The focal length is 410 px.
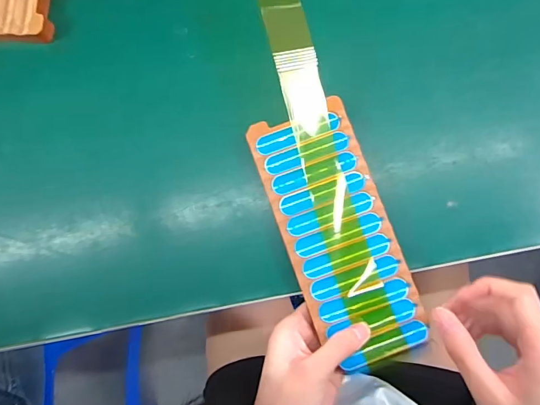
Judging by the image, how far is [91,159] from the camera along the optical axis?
1.046ft

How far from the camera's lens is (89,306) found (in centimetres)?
31.1

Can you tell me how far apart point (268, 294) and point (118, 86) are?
19.7cm

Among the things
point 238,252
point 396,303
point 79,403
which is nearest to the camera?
point 396,303

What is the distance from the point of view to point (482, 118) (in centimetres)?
30.6

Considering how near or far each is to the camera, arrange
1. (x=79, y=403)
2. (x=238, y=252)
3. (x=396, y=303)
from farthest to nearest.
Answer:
(x=79, y=403) > (x=238, y=252) > (x=396, y=303)

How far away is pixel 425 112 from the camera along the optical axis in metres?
0.31

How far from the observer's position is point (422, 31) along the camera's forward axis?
31.6 cm

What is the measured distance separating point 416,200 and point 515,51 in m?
0.14

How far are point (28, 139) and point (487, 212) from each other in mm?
349

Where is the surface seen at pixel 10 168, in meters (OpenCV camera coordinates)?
(-0.197, -0.026, 0.319)

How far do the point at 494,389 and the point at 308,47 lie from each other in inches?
9.33

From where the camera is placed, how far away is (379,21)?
31.8cm

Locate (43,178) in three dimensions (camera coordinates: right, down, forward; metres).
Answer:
(-0.172, -0.018, 0.318)

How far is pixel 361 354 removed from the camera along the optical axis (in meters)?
0.27

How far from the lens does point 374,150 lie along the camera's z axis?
30.8cm

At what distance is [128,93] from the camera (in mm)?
321

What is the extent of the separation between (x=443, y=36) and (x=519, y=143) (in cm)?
10.0

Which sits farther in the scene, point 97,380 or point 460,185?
point 97,380

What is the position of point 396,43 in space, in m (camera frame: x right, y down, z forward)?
(0.099, -0.124, 0.317)

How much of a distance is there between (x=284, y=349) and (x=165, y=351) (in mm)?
811

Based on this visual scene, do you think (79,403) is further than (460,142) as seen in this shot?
Yes

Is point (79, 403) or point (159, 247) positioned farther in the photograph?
point (79, 403)
